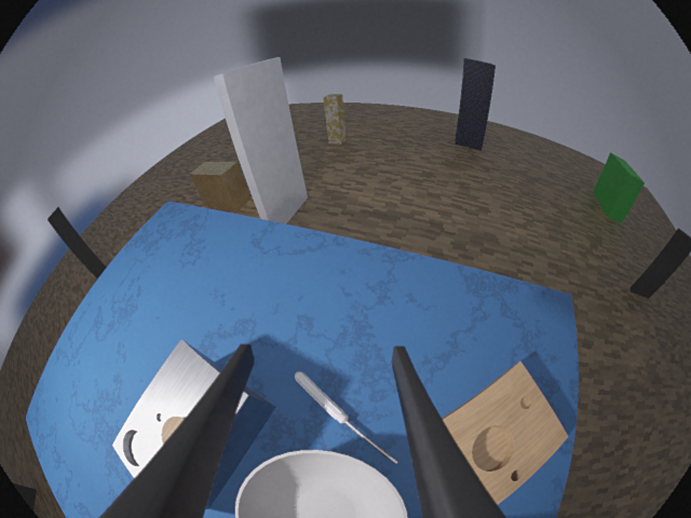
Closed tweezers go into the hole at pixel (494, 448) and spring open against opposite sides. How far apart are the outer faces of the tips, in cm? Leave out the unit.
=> 5.0
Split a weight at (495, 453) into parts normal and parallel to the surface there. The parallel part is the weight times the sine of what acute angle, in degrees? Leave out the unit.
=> 0
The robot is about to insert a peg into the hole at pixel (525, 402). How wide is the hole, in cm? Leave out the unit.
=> 1.5
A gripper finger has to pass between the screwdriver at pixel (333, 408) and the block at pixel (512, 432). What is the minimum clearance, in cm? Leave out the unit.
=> 3.2
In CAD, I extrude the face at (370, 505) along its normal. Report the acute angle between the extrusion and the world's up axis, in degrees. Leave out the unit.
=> 36
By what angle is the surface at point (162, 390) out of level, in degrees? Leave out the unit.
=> 0
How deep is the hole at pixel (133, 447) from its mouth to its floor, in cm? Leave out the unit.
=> 1.0
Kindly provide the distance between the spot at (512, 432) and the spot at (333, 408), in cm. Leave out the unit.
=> 19.4
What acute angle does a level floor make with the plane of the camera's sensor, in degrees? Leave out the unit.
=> 41
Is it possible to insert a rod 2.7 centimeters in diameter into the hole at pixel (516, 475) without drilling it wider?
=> no
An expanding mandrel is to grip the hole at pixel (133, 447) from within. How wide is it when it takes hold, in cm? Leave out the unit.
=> 4.3
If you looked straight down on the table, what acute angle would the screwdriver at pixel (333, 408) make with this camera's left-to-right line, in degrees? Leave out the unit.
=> 44
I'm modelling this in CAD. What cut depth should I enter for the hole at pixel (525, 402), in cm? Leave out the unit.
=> 0.5
